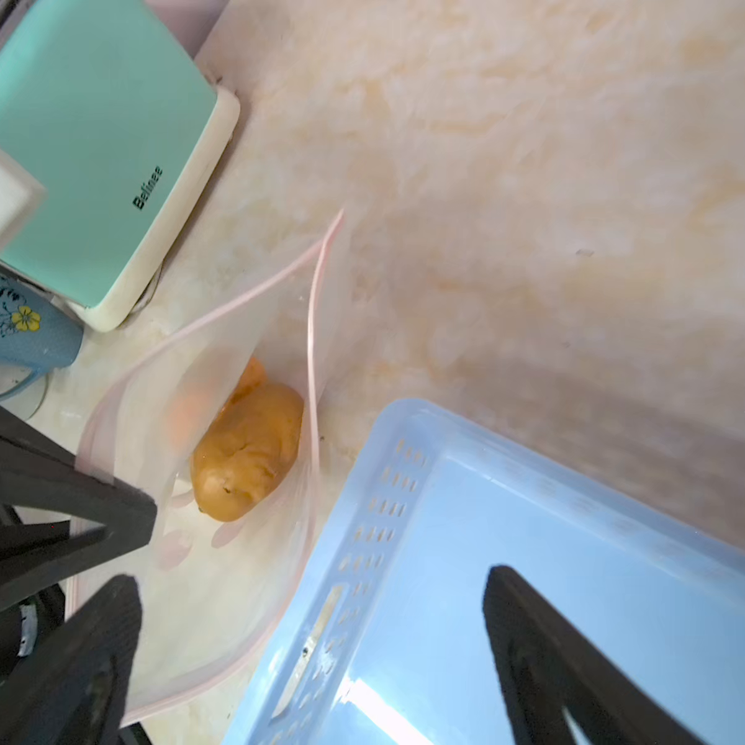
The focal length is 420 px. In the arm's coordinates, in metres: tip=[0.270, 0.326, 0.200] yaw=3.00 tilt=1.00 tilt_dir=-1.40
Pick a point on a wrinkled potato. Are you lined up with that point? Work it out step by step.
Wrinkled potato: pixel (246, 451)
Going straight down, the gripper lands at: (450, 589)
Gap right in the image ≈ -0.095 m
Gap up in the image ≈ 0.067 m
Image right, in the arm's axes = (cos(yaw), sin(yaw)) = (cos(3.00), sin(3.00)) = (-0.990, 0.141)
Image up, in the arm's axes = (-sin(yaw), cos(yaw)) = (-0.141, -0.990)
Move = gap right × image right + gap up × image up = -0.095 × (-0.990, 0.141) + 0.067 × (-0.141, -0.990) = (0.085, -0.080) m
New position = tip + move = (0.270, 0.326) + (0.085, -0.080) = (0.355, 0.246) m
Distance to move = √(0.085² + (-0.080)²) = 0.117 m
Lined up (within 0.02 m)? 0.117 ≥ 0.02, so no
